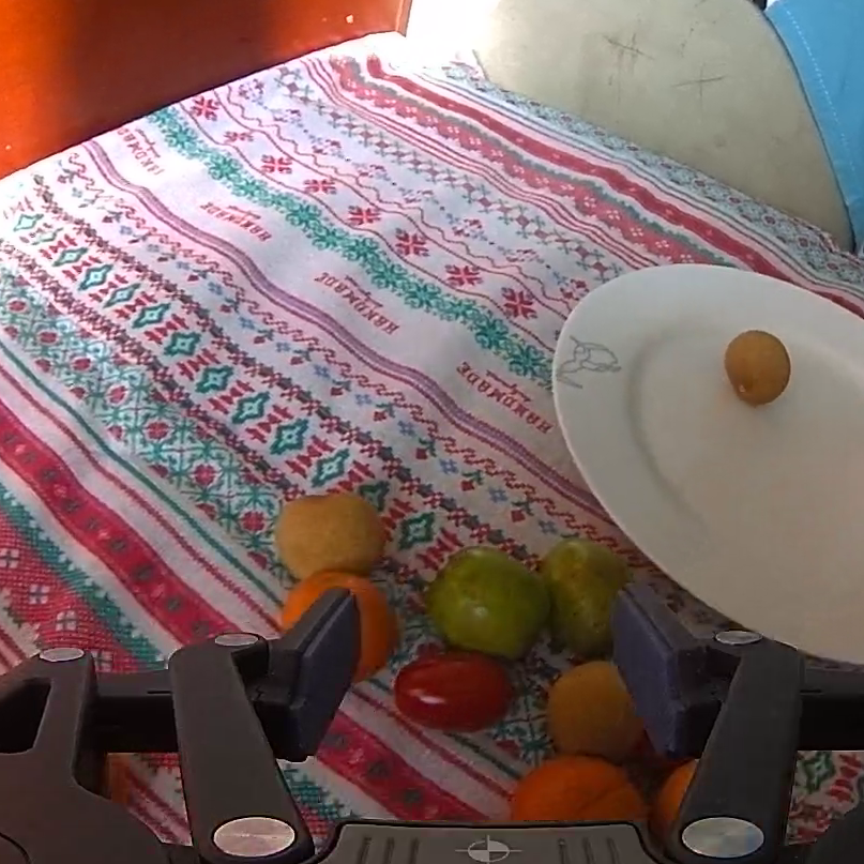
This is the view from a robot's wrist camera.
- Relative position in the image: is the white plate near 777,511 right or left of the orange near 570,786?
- Right.
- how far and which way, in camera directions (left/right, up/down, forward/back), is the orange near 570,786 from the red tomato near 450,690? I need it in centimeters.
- 2.8 centimetres to the right, 1.7 centimetres down, 2.1 centimetres back.
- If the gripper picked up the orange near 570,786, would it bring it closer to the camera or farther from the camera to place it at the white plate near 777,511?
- Farther.
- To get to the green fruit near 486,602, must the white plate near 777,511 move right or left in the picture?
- Left.
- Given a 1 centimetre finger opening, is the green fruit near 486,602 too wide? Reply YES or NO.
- YES.
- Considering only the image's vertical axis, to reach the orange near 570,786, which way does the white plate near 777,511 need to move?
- Down.
